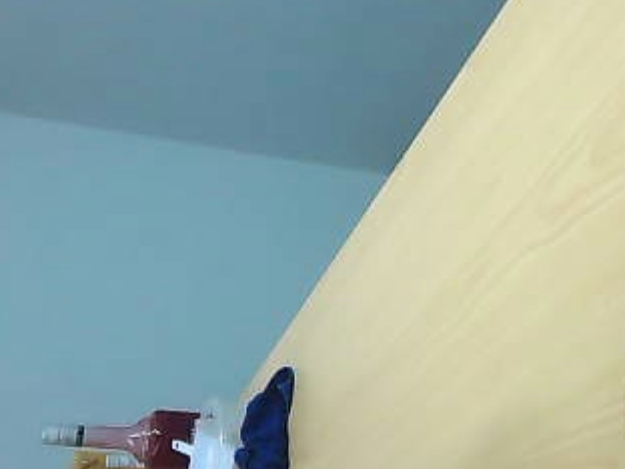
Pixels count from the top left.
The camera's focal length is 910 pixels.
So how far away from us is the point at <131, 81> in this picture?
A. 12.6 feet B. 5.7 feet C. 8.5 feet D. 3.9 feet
C
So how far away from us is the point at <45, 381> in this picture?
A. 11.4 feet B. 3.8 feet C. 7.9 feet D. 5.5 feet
C
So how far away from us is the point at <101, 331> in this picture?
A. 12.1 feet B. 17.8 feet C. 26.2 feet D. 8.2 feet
D
